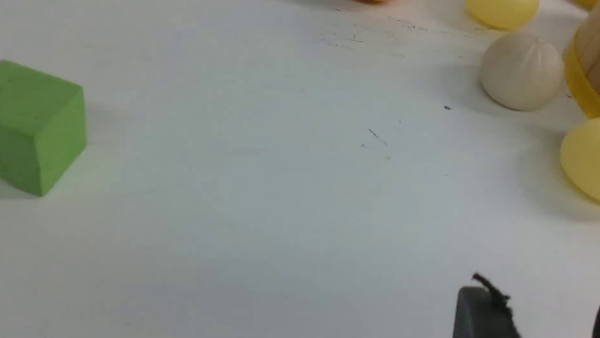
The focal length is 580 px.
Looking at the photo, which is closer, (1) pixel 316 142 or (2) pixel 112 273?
(2) pixel 112 273

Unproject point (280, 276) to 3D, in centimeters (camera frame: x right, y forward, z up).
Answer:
(-0.8, 23.3, -4.3)

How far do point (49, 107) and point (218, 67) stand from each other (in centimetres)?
11.3

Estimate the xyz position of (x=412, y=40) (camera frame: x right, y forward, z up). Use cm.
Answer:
(7.6, 38.9, 8.7)

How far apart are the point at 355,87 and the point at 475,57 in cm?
10.8

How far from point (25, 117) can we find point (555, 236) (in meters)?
0.244

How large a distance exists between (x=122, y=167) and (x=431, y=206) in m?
0.145

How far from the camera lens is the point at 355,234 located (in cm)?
25.7

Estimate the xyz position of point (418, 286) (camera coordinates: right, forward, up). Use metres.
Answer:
(0.051, 0.244, -0.050)

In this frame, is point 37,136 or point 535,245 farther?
point 535,245

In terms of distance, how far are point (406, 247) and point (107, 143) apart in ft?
0.466

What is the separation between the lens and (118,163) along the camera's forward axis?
0.257 metres

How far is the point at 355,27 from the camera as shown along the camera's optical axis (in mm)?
383

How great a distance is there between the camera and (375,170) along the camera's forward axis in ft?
0.951

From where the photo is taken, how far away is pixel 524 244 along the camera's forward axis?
10.84 inches

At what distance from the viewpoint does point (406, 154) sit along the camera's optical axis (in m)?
0.304

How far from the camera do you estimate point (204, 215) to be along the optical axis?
24.6 centimetres

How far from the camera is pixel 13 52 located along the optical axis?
0.294m

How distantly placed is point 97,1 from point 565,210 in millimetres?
283

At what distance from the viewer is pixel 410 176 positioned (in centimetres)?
29.2

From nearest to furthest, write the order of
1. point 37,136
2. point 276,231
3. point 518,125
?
point 37,136 < point 276,231 < point 518,125

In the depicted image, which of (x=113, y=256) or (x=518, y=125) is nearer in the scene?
(x=113, y=256)

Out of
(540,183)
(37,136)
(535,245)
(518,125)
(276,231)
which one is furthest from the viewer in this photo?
(518,125)
